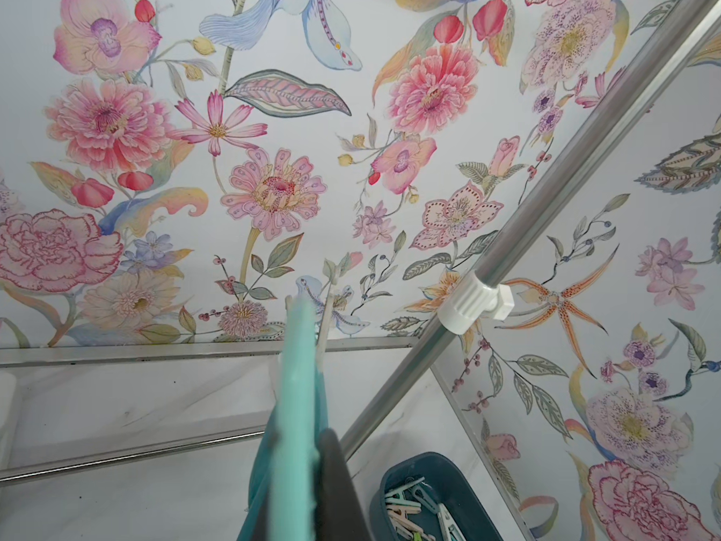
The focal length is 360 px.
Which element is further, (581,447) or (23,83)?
(581,447)

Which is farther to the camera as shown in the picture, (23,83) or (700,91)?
(700,91)

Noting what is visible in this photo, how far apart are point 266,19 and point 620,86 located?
316mm

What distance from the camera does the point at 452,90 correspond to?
0.509 m

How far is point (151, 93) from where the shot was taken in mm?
353

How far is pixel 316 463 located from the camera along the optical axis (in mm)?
81

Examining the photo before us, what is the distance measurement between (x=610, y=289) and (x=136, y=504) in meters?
0.741

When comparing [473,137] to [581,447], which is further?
[581,447]

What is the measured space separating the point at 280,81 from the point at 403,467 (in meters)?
0.530

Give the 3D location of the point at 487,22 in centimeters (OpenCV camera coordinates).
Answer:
(15.6, -29.3, 46.2)

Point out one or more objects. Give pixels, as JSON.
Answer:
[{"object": "pale mint plastic hanger", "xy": [296, 380]}]

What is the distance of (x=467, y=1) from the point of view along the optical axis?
43.3 centimetres

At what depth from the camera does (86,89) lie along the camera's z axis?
1.067ft

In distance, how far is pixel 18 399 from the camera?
16.18 inches

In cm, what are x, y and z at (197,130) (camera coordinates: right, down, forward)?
(-19.5, -15.7, 39.9)

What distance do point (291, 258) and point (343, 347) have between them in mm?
261

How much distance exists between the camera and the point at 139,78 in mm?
339

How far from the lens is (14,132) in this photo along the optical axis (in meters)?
0.322
